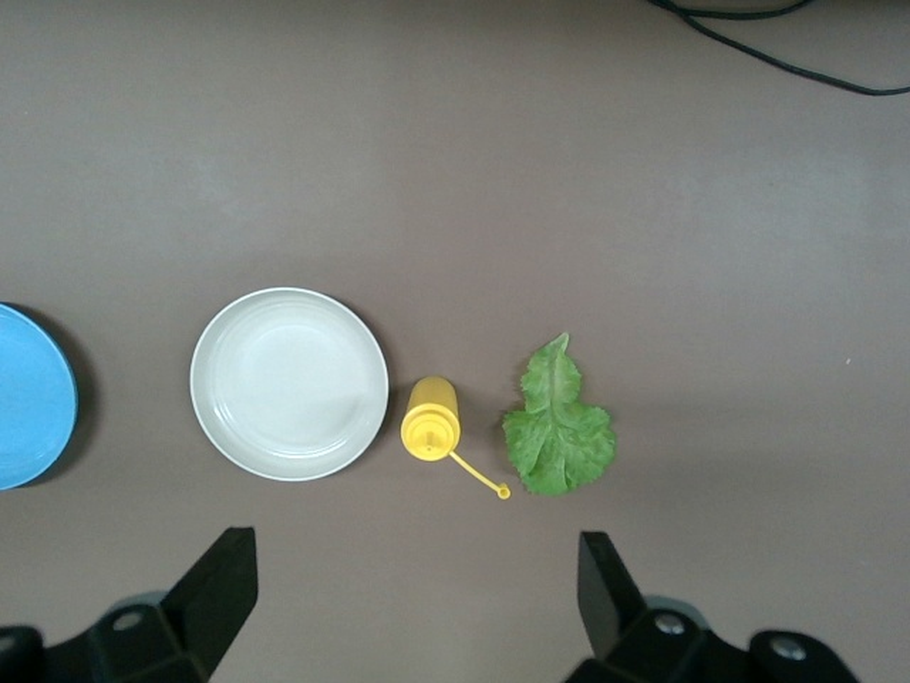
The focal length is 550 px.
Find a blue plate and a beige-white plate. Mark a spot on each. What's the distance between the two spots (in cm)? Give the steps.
Blue plate: at (27, 396), depth ≈ 55.6 cm
Beige-white plate: at (289, 383), depth ≈ 56.9 cm
Difference across the image ≈ 26.5 cm
Depth difference = 56.9 - 55.6 = 1.3 cm
Distance = √(difference across the image² + depth difference²) = √(26.5² + 1.3²) = 26.5 cm
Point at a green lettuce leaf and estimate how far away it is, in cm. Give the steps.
Position in the image: (559, 427)
Opposite edges: (524, 371), (584, 485)
Apparent size = √((584 - 524)² + (485 - 371)²) = 129 px
Physical size ≈ 14.0 cm
Distance from the camera = focal length · physical size / apparent size = 550 · 14.0 / 129 = 59.7 cm
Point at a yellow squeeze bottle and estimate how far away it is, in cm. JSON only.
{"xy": [430, 417], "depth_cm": 43.7}
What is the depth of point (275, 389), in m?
0.569
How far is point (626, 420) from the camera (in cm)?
59.1
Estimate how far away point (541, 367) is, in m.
0.573
